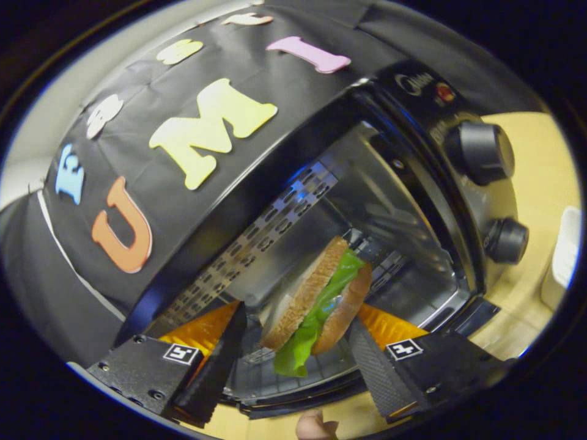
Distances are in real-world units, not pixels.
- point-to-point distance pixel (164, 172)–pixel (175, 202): 11.6 centimeters.
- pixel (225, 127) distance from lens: 47.3 centimeters.
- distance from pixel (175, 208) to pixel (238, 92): 43.1 centimeters.
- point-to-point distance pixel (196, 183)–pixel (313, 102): 41.5 centimeters.
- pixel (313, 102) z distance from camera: 45.8 centimeters.
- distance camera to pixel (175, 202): 48.6 centimeters.
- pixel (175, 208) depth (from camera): 48.6 centimeters.
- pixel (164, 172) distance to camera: 47.9 centimeters.
